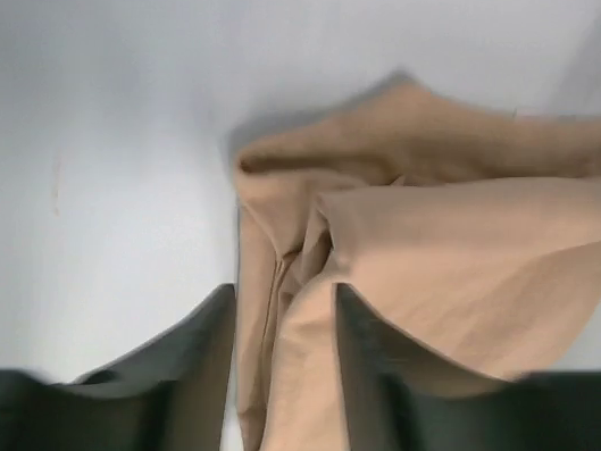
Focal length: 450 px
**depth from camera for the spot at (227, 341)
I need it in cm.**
From the viewpoint of this photo, the spot at (227, 341) is 11.3 cm away.

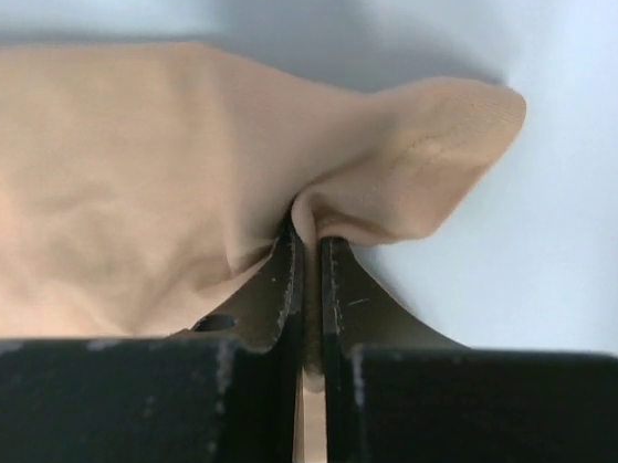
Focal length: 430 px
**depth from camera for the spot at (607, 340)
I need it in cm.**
From the viewpoint of this photo, the spot at (607, 340) is 15.7 cm away.

